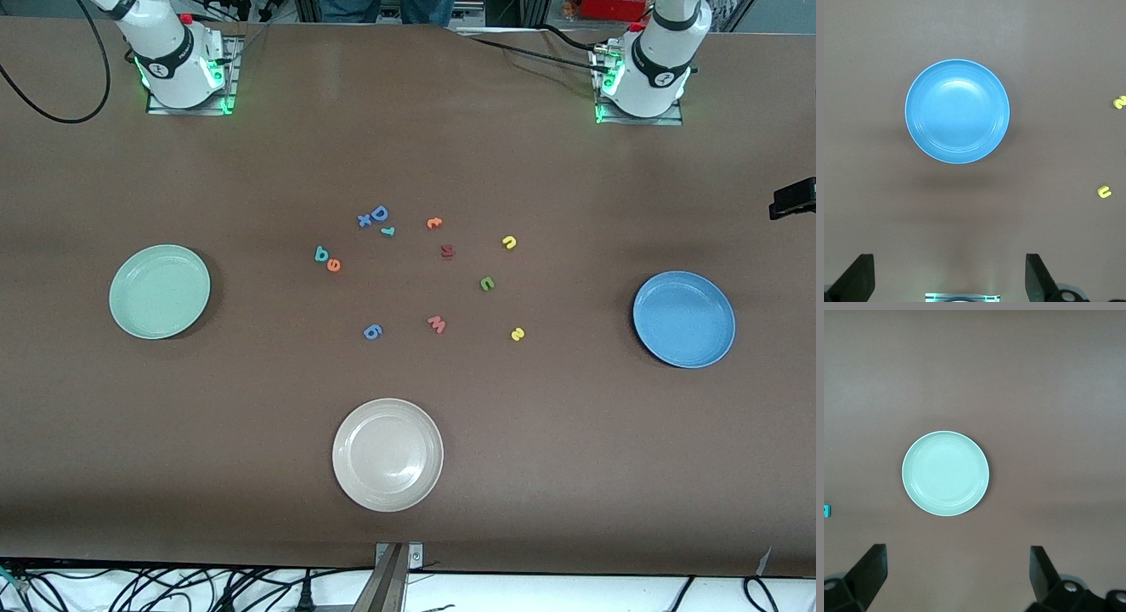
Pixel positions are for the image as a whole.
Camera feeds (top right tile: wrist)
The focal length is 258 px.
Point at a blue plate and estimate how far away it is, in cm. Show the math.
Position in the image: (958, 111)
Edge pixels: (905, 111), (1010, 111)
Apparent size = 1010 - 905 = 105 px
True size ≈ 19.8 cm
Depth = focal length · true size / apparent size = 258 · 19.8 / 105 = 48.7 cm
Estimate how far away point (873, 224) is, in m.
0.589
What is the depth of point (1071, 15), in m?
0.455
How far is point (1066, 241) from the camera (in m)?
0.613
